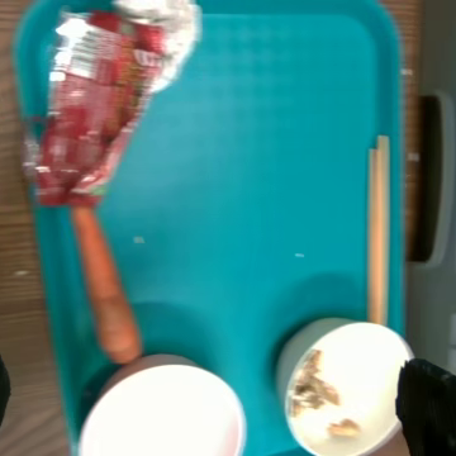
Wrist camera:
- If a wipe transition reveals the image starting from the right edge, is the gripper revealed before or after the red wrapper?
a) before b) after
- a
- Of the gripper's right or left sides in the wrist camera view, which one has the red wrapper?
a) left b) right
- a
